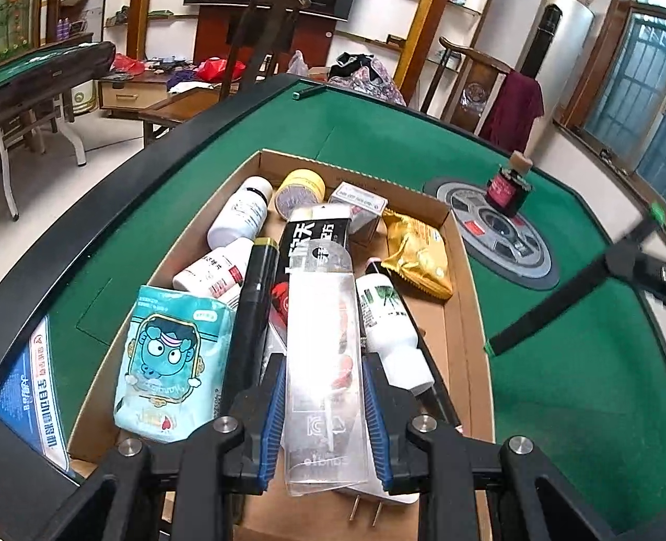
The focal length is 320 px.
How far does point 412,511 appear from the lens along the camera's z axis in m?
0.139

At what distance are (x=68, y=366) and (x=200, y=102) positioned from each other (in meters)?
1.324

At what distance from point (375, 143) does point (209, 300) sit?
16.21 inches

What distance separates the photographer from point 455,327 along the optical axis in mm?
231

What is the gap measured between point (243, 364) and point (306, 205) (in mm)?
148

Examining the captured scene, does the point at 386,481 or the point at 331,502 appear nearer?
the point at 386,481

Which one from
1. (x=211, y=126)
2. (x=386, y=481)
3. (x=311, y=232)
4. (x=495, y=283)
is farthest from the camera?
(x=211, y=126)

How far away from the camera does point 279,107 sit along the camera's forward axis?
50.5 cm

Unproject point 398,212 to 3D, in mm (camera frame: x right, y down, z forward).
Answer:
(66, -59, 318)

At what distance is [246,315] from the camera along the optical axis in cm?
14.8

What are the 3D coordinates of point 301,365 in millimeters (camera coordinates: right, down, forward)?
(-11, 34, 111)

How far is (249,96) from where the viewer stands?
0.502 m

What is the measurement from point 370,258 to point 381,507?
180mm

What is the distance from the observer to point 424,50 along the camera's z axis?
1.733 meters

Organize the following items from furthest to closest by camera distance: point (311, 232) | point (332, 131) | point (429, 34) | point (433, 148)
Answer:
point (429, 34), point (433, 148), point (332, 131), point (311, 232)

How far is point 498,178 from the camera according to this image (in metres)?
0.411

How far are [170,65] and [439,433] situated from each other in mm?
2757

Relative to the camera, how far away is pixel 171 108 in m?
1.076

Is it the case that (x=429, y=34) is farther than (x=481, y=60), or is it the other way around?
(x=429, y=34)

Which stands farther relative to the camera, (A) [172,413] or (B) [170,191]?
(B) [170,191]

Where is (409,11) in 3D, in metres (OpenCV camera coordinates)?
(0.530, -1.755, 1.606)

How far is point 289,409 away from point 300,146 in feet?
1.215

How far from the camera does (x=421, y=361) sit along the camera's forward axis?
0.597 ft
